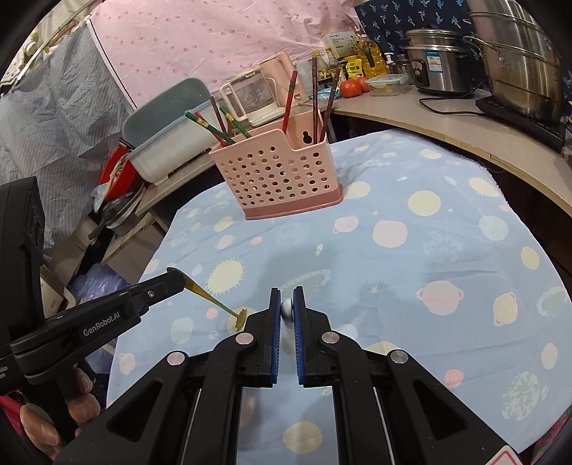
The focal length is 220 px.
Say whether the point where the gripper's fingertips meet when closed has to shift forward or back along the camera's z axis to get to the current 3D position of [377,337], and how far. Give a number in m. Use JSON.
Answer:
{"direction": "forward", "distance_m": 0.054}

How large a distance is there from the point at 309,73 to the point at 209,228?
997 mm

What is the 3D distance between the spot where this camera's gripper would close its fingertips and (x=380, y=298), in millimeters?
128

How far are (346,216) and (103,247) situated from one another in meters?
1.202

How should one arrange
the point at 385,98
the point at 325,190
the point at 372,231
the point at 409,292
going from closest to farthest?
the point at 409,292, the point at 372,231, the point at 325,190, the point at 385,98

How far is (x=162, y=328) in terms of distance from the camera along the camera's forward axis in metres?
0.290

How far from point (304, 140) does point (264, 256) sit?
0.200m

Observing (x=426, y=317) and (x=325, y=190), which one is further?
(x=325, y=190)

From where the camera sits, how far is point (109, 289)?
785mm

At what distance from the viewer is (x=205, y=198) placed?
583 mm

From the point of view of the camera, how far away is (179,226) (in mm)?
522

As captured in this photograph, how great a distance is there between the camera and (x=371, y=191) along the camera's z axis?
0.338 m

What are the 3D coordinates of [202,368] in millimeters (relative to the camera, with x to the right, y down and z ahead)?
(-29, 44, 63)

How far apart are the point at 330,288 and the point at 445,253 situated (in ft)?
0.473

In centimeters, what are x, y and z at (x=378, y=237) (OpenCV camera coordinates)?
(11.6, -0.4, 26.9)

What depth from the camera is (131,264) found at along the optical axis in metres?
0.783

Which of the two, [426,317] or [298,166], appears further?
[298,166]

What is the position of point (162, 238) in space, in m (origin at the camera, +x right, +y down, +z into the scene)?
(-0.493, -0.011, 0.777)

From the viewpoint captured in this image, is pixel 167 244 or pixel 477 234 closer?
pixel 477 234

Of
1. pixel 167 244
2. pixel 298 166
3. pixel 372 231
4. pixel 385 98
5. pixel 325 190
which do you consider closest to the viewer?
pixel 372 231

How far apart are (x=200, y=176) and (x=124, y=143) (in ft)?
1.184

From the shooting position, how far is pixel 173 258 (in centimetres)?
42.1

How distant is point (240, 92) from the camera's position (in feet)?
2.765

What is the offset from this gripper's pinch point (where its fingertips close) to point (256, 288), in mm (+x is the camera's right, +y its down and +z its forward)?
(-42, 26, 156)

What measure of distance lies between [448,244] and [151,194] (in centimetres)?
85.6

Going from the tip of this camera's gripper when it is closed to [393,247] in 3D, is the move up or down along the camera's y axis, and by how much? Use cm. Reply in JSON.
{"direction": "up", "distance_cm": 2.8}

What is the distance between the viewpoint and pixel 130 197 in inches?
28.98
